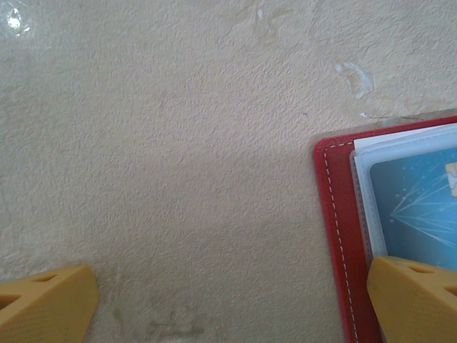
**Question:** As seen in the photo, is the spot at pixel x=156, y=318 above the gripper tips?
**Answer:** no

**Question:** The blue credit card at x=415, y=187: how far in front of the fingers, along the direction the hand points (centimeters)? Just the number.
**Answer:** 0.8

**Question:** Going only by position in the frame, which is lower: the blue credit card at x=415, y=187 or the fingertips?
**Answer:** the fingertips

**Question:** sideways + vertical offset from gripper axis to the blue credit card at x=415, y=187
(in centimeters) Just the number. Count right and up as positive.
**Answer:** 6.0, 2.8

